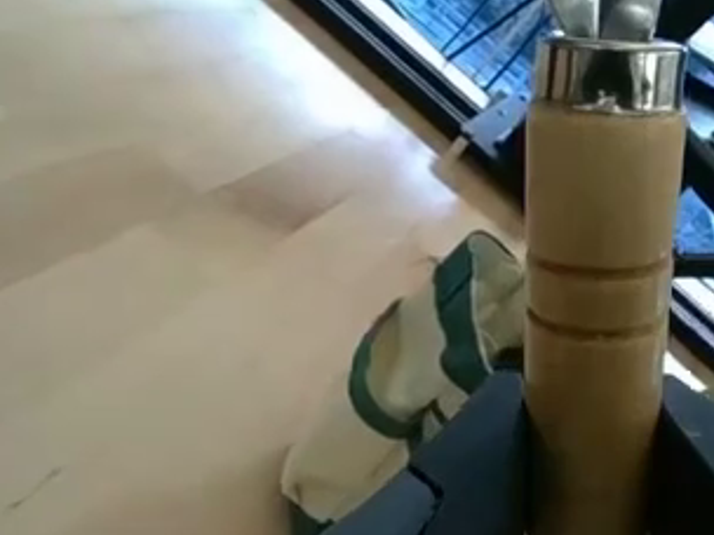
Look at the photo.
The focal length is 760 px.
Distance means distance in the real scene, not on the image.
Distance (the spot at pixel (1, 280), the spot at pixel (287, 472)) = 0.14 metres.
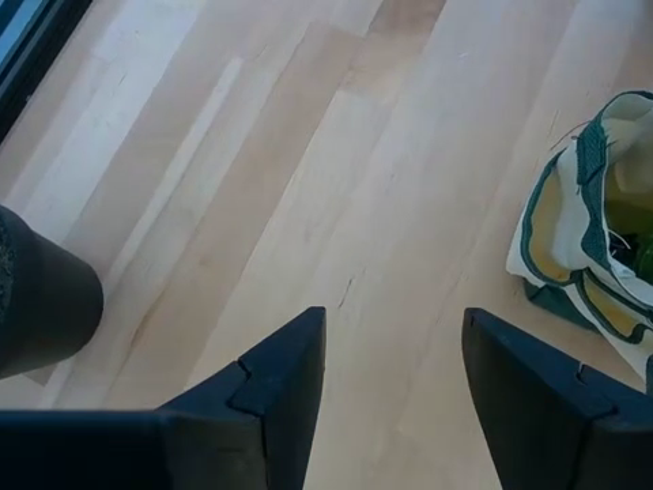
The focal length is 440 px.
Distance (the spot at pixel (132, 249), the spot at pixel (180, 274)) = 0.04 metres.
